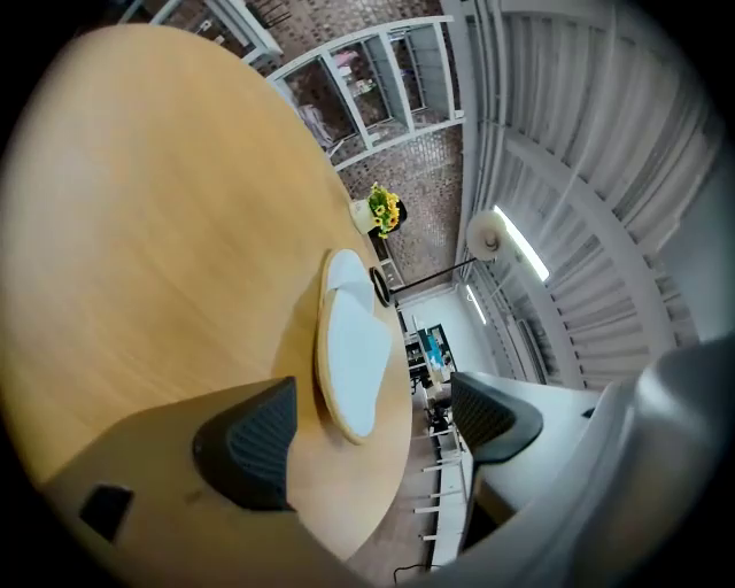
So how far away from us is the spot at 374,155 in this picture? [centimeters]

approximately 197.7 cm

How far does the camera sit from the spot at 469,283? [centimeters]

approximately 508.7 cm

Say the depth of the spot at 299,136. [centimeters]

approximately 37.8 cm

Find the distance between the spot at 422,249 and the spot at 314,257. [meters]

approximately 4.311 m

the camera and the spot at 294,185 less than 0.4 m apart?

yes

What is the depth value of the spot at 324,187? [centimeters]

approximately 43.9 cm

